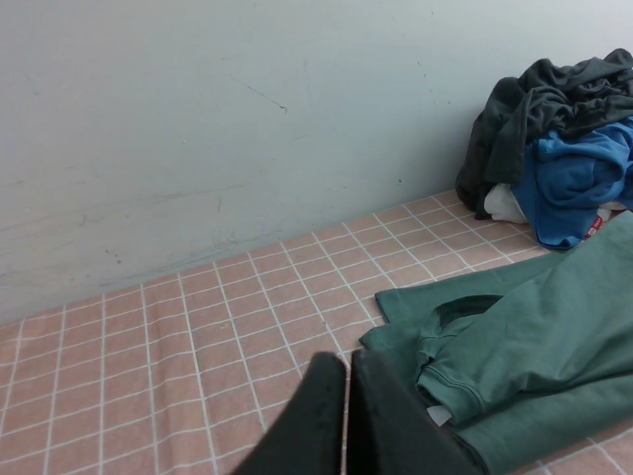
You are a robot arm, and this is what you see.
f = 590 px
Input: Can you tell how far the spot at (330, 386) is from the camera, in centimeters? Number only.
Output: 9.7
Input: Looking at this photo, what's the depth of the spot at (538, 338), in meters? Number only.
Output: 0.515
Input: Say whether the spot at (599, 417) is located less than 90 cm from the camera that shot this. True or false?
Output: True.
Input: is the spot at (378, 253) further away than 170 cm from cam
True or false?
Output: False.
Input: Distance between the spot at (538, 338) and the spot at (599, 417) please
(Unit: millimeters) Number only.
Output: 82
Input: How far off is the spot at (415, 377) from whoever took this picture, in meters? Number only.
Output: 0.542
